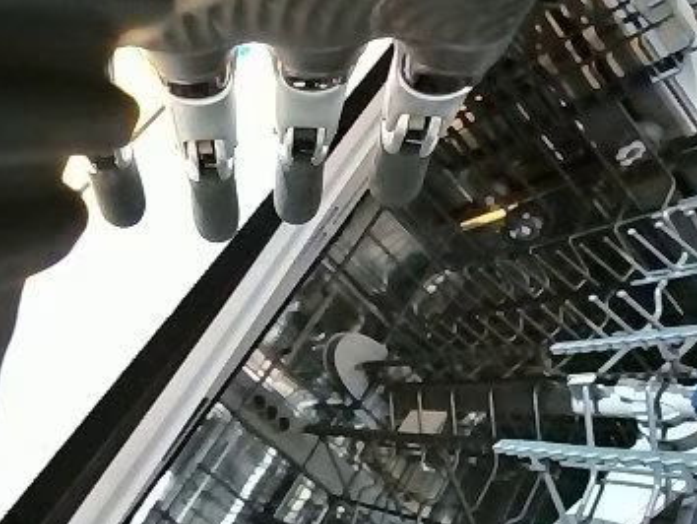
Query: In this picture, how far from the camera is point 219,42? In centimetres, please. Digits only.
Result: 8.8
Query: From where this photo was taken, how far away is point 107,197? In centimetres, please. Digits only.
Result: 16.4
Query: In terms of distance to the camera, which is greater: point 341,97 or point 432,219?
Result: point 432,219
